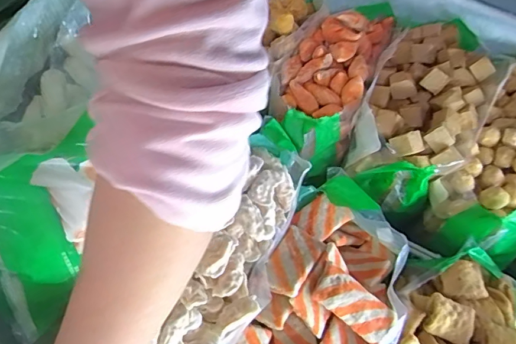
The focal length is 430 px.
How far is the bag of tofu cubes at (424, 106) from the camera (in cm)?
54.8
